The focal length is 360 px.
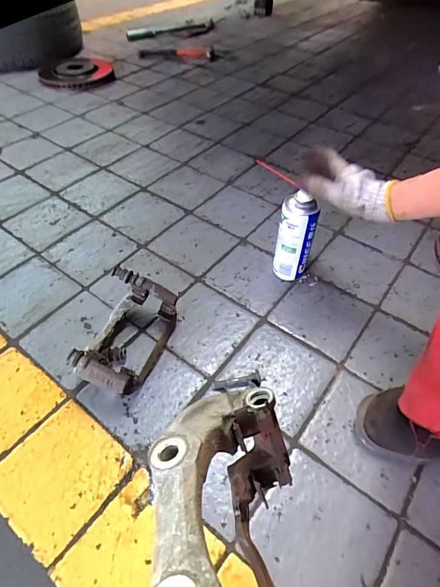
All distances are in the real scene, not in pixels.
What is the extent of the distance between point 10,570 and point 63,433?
0.516 ft

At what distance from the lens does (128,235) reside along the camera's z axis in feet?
2.603

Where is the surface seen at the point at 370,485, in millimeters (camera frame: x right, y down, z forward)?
(200, 255, 474)

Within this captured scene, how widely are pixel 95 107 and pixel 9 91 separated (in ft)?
1.087

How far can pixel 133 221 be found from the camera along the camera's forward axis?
0.819 metres

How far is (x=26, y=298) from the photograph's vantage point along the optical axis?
2.201 ft

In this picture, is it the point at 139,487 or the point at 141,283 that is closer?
the point at 139,487

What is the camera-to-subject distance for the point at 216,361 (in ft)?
1.940

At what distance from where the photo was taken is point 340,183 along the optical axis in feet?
1.728

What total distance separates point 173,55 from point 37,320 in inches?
53.04

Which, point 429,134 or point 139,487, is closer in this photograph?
point 139,487

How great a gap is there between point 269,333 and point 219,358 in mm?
101

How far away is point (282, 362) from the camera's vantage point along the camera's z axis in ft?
1.915

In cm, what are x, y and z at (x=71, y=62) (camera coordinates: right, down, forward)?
(-57.3, -88.8, 137.2)

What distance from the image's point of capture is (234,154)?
3.359 ft

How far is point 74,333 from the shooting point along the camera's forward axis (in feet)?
2.041

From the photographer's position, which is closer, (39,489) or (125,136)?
(39,489)

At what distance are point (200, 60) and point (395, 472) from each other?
5.440 ft

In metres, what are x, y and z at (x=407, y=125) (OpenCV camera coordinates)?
(0.607, -0.543, 1.153)

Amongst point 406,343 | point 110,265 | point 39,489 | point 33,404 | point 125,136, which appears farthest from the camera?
point 125,136

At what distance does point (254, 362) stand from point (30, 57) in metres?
1.491

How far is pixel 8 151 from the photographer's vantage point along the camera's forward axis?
100.1 cm

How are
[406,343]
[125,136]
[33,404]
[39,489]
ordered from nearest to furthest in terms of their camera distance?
[39,489], [33,404], [406,343], [125,136]
